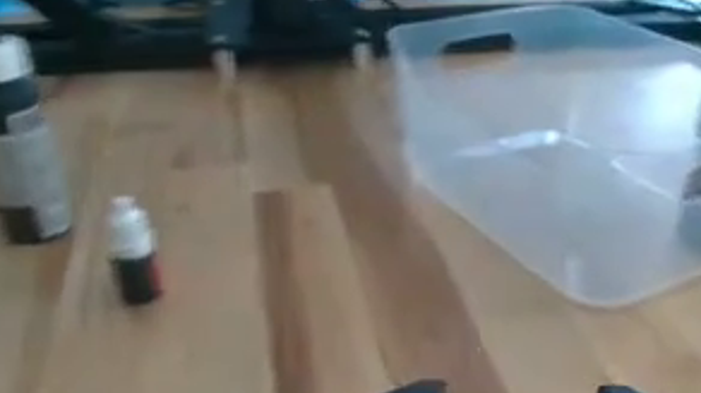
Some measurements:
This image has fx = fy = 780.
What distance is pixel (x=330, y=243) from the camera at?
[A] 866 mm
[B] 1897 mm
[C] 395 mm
[C]

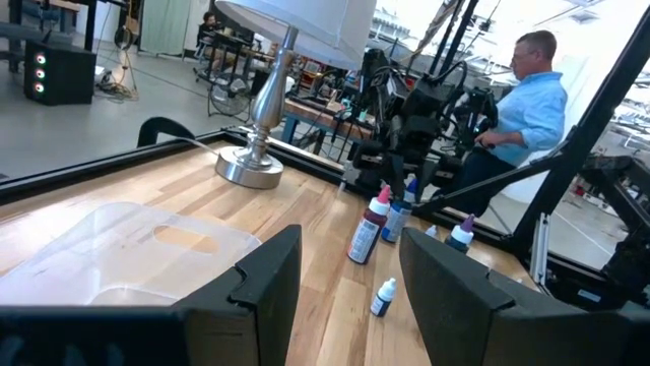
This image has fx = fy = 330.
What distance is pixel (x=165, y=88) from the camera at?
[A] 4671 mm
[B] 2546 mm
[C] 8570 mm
[A]

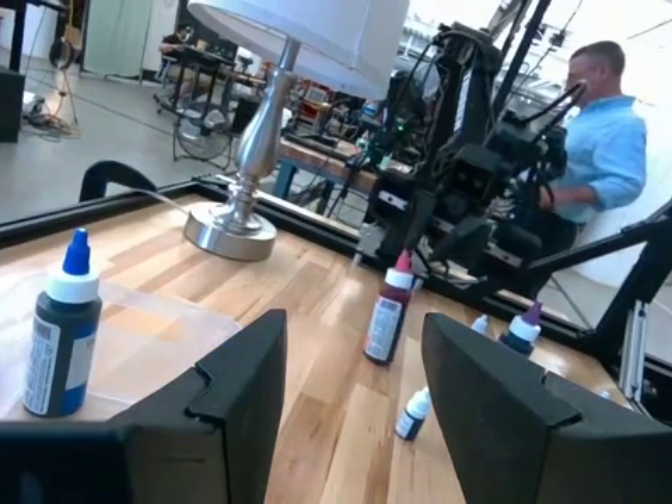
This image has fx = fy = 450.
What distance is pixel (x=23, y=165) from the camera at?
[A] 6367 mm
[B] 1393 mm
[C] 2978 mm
[C]

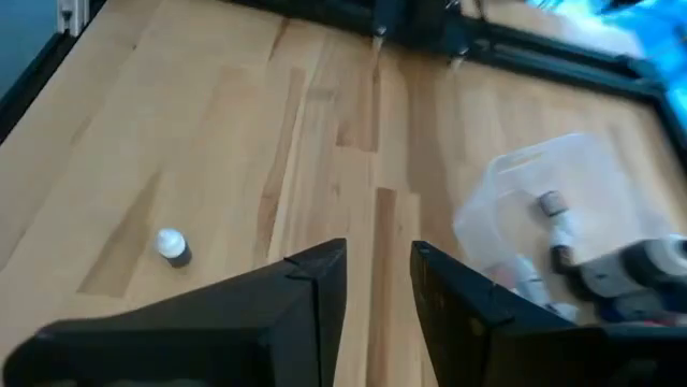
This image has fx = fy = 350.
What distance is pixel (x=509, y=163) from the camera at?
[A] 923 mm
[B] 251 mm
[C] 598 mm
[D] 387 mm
[D]

